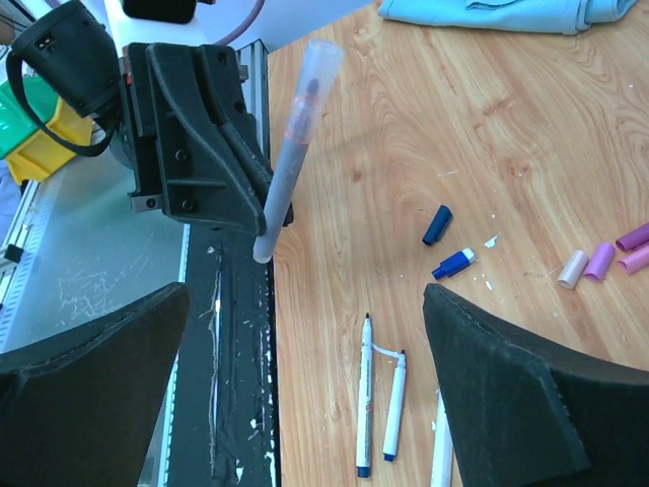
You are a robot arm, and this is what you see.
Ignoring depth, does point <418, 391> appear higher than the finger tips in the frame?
no
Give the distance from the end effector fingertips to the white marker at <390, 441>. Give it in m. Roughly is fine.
0.22
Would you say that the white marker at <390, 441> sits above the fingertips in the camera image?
no
